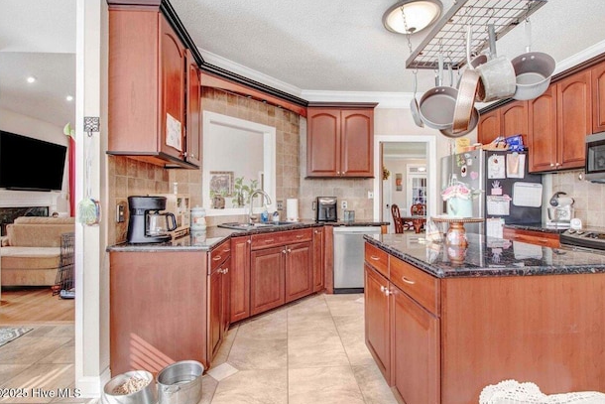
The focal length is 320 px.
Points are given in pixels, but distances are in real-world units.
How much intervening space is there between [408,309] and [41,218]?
5.04 metres

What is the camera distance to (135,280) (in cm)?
202

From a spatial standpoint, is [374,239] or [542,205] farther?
[542,205]

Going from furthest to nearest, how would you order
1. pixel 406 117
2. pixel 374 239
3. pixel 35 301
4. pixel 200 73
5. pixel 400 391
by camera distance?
pixel 406 117 → pixel 35 301 → pixel 200 73 → pixel 374 239 → pixel 400 391

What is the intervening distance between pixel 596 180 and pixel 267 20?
3077 millimetres

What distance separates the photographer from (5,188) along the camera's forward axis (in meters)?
5.61

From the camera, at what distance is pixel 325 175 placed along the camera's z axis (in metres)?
4.14

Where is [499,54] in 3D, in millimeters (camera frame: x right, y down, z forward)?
(1966, -1476, 3181)

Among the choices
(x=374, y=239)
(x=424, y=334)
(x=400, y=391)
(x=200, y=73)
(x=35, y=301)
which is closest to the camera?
(x=424, y=334)

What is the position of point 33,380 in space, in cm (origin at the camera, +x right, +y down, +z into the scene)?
(-169, 112, 207)

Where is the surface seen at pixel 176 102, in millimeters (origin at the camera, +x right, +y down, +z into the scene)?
(-889, -698, 2286)

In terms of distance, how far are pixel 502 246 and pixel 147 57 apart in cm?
239

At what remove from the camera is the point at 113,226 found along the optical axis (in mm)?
2089

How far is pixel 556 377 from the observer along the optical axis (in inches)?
51.8

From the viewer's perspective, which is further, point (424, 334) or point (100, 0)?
point (100, 0)

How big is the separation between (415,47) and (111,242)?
9.75 feet

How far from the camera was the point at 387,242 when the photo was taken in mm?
1990

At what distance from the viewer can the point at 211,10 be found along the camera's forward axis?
96.4 inches

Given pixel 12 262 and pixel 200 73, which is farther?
pixel 12 262

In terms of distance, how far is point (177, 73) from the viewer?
228cm

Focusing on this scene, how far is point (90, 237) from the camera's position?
194cm

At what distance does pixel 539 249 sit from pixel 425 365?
3.06 feet

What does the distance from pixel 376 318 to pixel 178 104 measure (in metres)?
1.99
